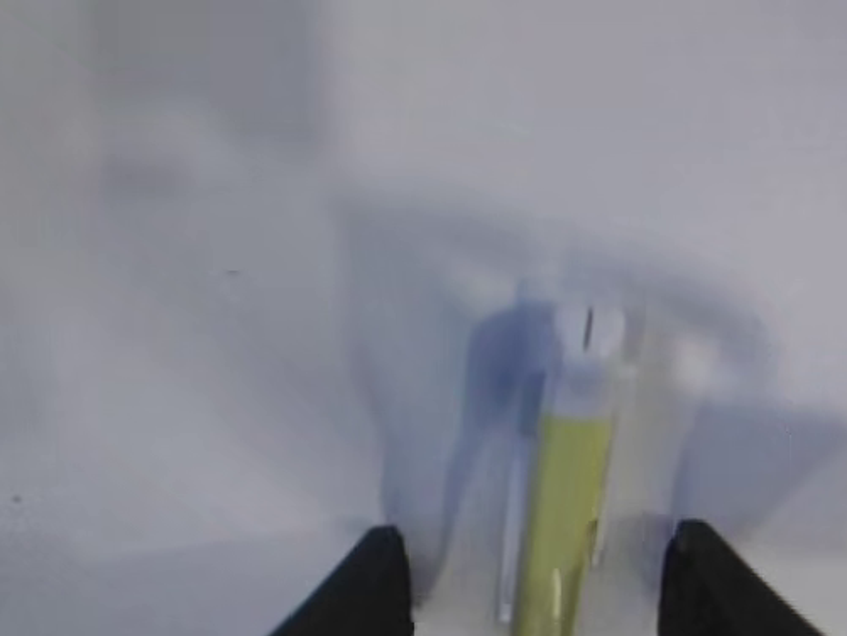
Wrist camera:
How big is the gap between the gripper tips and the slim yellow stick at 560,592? 0.4 in
